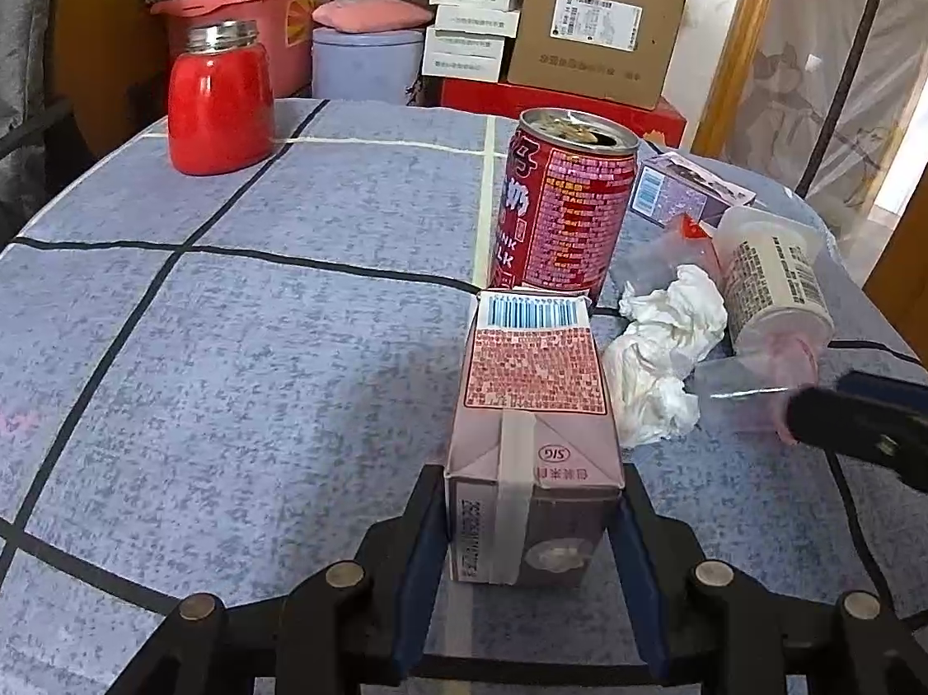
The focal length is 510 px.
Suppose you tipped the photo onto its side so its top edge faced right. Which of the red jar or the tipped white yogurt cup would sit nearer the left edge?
The tipped white yogurt cup.

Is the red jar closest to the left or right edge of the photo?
Left.

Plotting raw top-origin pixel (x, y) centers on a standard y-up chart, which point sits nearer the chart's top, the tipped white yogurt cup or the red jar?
The tipped white yogurt cup.

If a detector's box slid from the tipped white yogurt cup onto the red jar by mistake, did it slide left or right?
Left.

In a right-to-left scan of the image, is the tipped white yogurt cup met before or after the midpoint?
Before.

